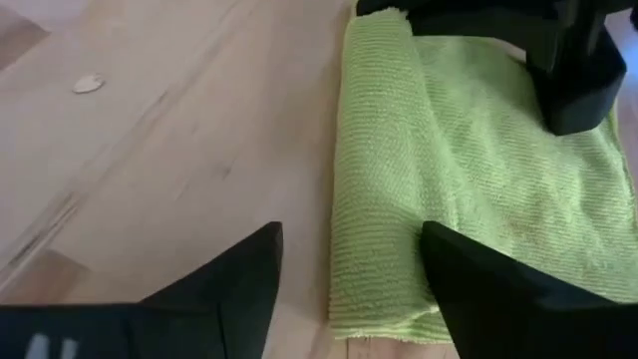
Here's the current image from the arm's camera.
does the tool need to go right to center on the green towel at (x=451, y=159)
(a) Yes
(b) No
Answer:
a
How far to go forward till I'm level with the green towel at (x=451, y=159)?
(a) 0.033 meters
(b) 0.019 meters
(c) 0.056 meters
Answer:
a
